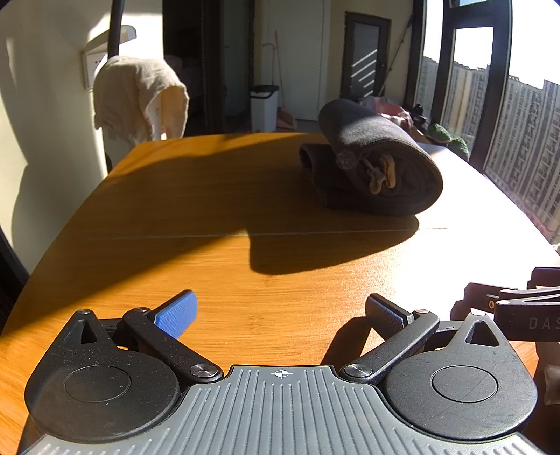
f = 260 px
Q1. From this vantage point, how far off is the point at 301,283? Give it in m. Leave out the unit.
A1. 0.174

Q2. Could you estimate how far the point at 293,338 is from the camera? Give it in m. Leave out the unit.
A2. 0.141

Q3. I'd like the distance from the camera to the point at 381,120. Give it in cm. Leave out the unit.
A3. 23.7

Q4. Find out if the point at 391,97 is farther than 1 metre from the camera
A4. yes

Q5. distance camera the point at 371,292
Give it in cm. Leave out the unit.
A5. 16.8

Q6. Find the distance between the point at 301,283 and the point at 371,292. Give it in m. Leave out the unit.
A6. 0.049

